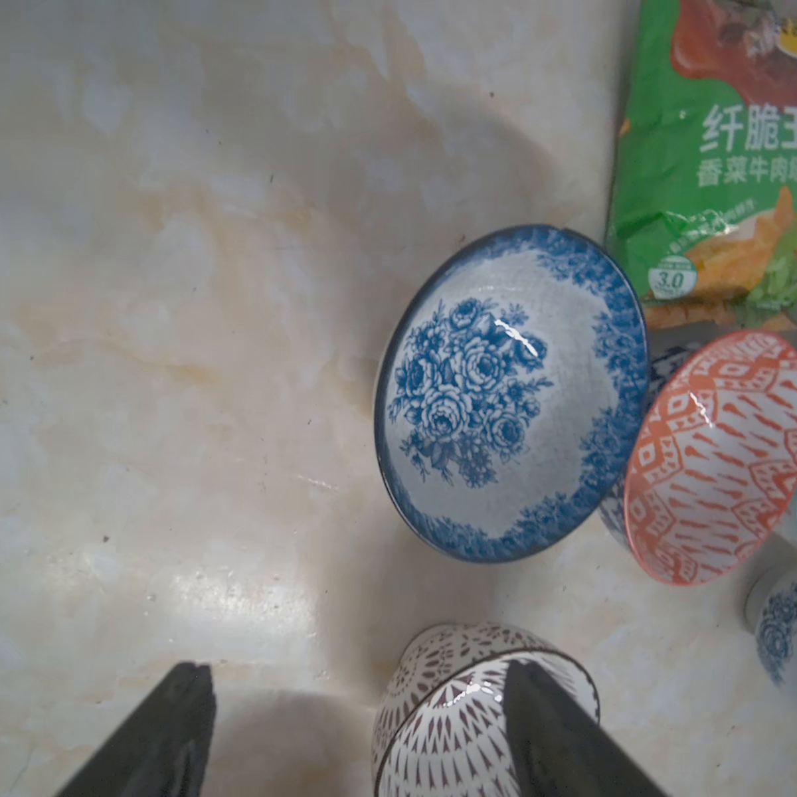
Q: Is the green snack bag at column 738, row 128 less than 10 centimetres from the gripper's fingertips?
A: No
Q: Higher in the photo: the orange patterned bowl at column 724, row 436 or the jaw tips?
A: The orange patterned bowl at column 724, row 436
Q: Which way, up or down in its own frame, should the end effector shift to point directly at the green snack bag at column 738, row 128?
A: Up
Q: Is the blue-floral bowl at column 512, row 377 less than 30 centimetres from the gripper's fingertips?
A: Yes
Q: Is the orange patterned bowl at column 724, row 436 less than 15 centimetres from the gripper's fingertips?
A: No
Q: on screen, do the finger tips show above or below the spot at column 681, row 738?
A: Above
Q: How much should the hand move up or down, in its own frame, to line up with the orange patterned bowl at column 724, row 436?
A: Down: 2.9 centimetres
